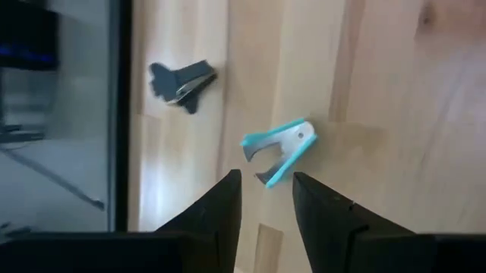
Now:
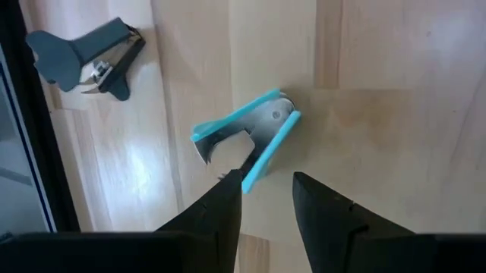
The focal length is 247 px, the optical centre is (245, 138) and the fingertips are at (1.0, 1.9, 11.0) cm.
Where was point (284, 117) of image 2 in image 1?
[305, 138]
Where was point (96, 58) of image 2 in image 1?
[185, 84]
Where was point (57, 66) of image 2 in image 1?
[163, 86]
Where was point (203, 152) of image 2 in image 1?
[249, 154]
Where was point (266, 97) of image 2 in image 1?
[296, 122]
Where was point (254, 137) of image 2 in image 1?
[284, 148]
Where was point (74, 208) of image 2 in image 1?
[129, 193]
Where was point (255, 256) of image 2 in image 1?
[269, 247]
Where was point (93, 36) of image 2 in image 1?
[187, 70]
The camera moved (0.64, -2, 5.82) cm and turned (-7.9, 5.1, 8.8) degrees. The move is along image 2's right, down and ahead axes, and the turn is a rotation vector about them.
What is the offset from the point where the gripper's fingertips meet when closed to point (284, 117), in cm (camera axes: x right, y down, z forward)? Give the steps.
In image 1: (305, 138)
Lens distortion: small
Without the rotation = (305, 138) rotated by (7.9, -5.1, -8.8) degrees = (279, 97)
Shift in y = 97 - 117 = -20 px
Pixels from centre = 97 - 138 = -41 px
Depth = (focal length * move down - pixels from centre * move ahead) / shift = (247 * (-2) - (-41) * 5.82) / (-20) = (-494 - (-238.62)) / (-20) = -255.38 / (-20) = 12.8 cm
Right of the camera = (x - centre x) * depth / focal length = (284 - 245) * 12.8 / 247 = 2.0 cm
Down from the camera = (y - centre y) * depth / focal length = (117 - 138) * 12.8 / 247 = -1.1 cm
Offset = (right, down, depth) - fingertips = (2.0, -1.1, 12.8) - (1.0, 1.9, 11.0) = (1.0, -3.0, 1.8) cm
Is that point where the fingertips would close? no
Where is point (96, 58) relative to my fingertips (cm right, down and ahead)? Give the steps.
In image 1: (185, 84)
Lens distortion: small
Without the rotation = (185, 84) rotated by (7.9, -5.1, -8.8) degrees = (147, 57)
Shift in x = 147 - 96 = 51 px
Pixels from centre = 147 - 245 = -98 px
Depth = (focal length * move right - pixels from centre * move ahead) / shift = (247 * 0.64 - (-98) * 5.82) / 51 = (158.08 - (-570.36)) / 51 = 728.44 / 51 = 14.3 cm
Right of the camera ~ -8.7 cm
Down from the camera ~ -4.8 cm
Offset = (right, down, depth) - fingertips = (-8.7, -4.8, 14.3) - (1.0, 1.9, 11.0) = (-9.7, -6.7, 3.3) cm
Is that point where the fingertips would close? no
